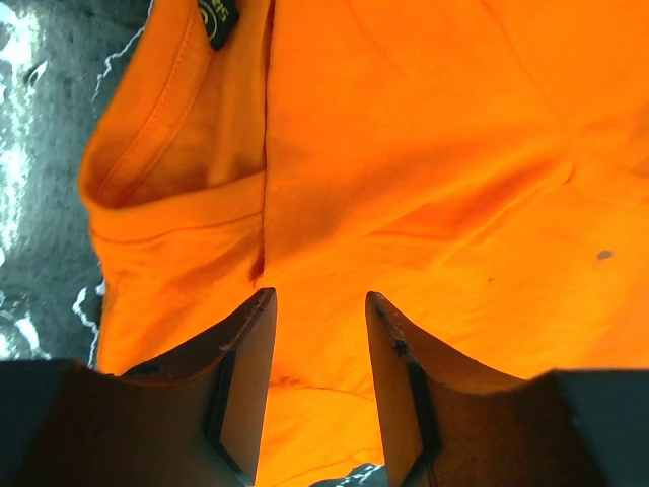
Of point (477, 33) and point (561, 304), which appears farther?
point (561, 304)

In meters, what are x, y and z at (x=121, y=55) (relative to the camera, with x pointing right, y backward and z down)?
(-0.068, -0.130, -0.064)

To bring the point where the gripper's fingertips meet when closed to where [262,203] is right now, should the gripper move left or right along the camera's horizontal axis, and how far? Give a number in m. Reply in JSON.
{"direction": "left", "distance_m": 0.025}

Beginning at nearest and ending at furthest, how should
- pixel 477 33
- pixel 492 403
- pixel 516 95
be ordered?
pixel 492 403 < pixel 477 33 < pixel 516 95

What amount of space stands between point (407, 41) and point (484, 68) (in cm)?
3.8

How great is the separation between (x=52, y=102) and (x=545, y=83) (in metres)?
0.201

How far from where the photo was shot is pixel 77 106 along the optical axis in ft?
0.435

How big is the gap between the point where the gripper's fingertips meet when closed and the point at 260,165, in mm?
59

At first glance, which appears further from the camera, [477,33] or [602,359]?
[602,359]

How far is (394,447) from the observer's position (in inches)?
3.72

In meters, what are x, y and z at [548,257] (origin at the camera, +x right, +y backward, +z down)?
(0.152, -0.269, 0.007)

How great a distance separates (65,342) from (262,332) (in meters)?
0.117

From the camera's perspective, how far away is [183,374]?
68mm

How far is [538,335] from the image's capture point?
32.2 cm

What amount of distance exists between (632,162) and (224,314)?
25.6 centimetres

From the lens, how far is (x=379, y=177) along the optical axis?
0.593 feet

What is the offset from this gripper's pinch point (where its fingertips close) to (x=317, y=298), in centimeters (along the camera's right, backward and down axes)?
(-0.2, -6.3, 0.8)

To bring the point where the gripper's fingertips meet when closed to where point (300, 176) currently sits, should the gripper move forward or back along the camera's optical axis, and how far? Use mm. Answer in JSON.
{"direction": "forward", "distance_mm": 19}

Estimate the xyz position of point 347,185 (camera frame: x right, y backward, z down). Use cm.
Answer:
(0.9, -17.7, -2.8)

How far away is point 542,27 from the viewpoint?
0.167 m

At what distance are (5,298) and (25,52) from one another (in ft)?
0.316

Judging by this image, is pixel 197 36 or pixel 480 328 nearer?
pixel 197 36

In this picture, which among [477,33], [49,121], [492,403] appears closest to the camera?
[492,403]

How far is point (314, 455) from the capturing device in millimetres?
294

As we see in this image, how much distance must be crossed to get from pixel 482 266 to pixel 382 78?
0.142 meters

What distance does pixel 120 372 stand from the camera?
0.603 feet

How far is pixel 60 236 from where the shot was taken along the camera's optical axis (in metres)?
0.153
